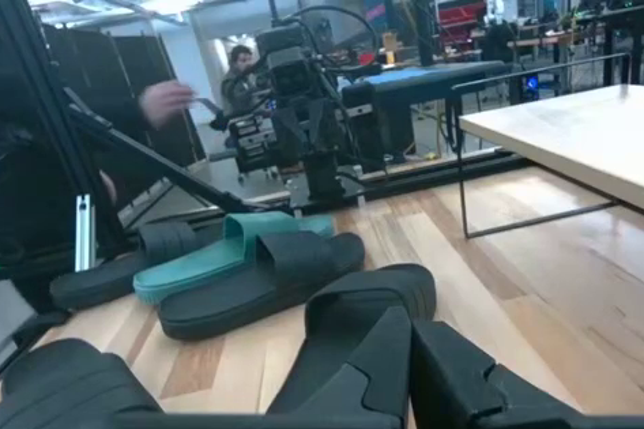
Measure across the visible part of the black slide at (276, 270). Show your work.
Physical size ≈ 23.5 cm
Edge pixels: (160, 317), (360, 238)
Size in the image = sqrt((360 - 160)^2 + (317 - 238)^2) = 215 px
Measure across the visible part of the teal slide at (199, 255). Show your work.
Physical size ≈ 20.8 cm
Edge pixels: (134, 281), (294, 219)
Size in the image = sqrt((294 - 134)^2 + (281 - 219)^2) = 172 px
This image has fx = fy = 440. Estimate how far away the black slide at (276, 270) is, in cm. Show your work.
Distance = focal length * physical size / size in the image = 440 * 23.5 / 215 = 48.1 cm
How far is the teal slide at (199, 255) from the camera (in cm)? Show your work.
Distance = focal length * physical size / size in the image = 440 * 20.8 / 172 = 53.2 cm
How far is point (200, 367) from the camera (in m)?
0.403
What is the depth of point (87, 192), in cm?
68.7
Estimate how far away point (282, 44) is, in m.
0.574
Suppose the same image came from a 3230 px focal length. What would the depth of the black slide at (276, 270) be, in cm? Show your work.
Distance = focal length * physical size / size in the image = 3230 * 23.5 / 215 = 353.0 cm
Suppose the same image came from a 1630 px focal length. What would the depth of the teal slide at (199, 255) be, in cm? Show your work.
Distance = focal length * physical size / size in the image = 1630 * 20.8 / 172 = 197.1 cm
